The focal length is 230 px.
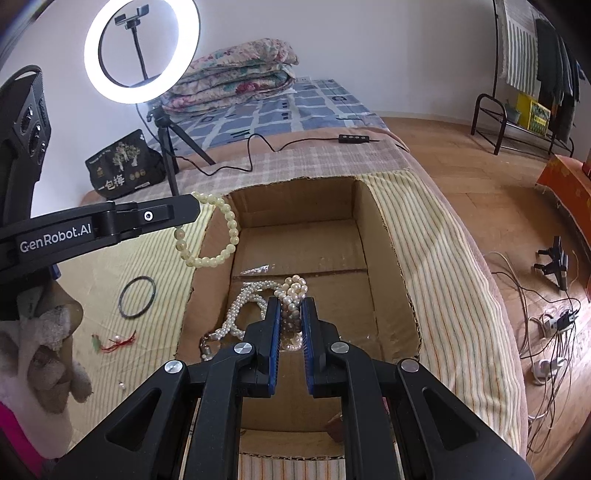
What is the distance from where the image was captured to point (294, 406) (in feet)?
0.515

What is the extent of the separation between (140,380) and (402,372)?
0.874ft

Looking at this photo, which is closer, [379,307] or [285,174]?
[379,307]

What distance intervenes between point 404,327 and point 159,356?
248 mm

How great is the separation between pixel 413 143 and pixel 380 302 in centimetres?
126.2

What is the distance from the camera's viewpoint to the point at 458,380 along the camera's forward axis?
0.467ft

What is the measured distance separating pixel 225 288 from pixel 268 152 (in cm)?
33.4

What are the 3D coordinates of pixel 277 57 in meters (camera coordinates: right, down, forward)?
(-0.060, -0.834, 0.749)

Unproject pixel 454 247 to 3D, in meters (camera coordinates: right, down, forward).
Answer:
(0.208, 0.003, 0.234)

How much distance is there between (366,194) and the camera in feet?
0.761

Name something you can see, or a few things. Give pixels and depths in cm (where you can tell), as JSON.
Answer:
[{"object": "bracelet", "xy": [218, 236]}, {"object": "black printed bag", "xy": [122, 166], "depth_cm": 42.9}, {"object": "box", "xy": [384, 259], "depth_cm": 19.1}, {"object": "black ring", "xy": [137, 297]}, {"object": "white pearl necklace", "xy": [244, 307]}, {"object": "tripod", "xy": [164, 120], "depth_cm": 34.5}]

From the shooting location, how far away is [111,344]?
21.2 centimetres

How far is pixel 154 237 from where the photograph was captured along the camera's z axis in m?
0.333

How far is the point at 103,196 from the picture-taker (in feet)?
1.676

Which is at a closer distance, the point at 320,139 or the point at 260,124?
the point at 320,139

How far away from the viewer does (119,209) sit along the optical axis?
0.075 m

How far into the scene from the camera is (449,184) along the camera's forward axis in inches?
32.10

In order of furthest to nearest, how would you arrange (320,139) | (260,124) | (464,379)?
(260,124) > (320,139) > (464,379)
